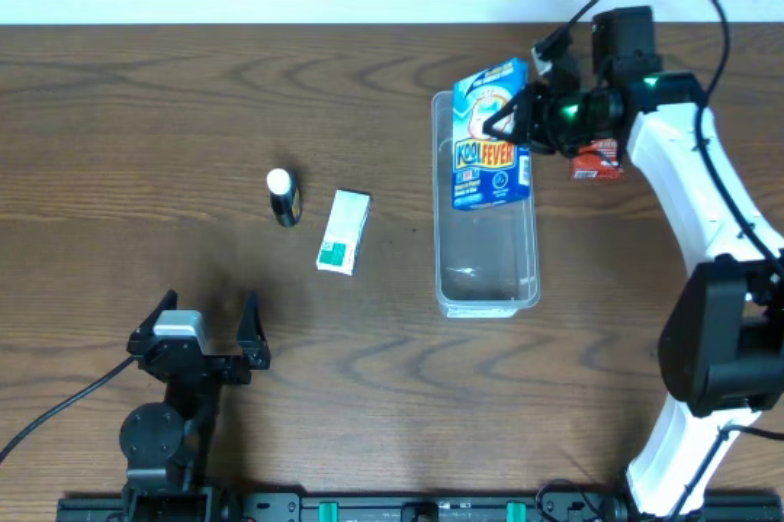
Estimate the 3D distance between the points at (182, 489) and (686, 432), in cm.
45.8
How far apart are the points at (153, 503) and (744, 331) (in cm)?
54.8
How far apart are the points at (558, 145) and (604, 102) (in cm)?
13.9
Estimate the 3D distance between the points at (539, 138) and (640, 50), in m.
0.139
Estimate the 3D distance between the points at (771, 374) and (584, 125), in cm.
32.7
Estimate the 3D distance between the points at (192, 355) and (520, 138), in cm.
43.5
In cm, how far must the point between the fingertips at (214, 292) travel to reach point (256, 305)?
5.3
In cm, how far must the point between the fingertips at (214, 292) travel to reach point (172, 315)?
5.5
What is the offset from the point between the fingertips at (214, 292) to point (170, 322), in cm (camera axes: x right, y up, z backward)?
-4.9, -3.5, 0.2
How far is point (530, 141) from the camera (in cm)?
75.0
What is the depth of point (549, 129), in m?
0.751
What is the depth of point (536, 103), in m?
0.742
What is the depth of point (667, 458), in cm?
61.4
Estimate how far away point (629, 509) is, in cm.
69.9
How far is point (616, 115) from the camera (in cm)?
62.5
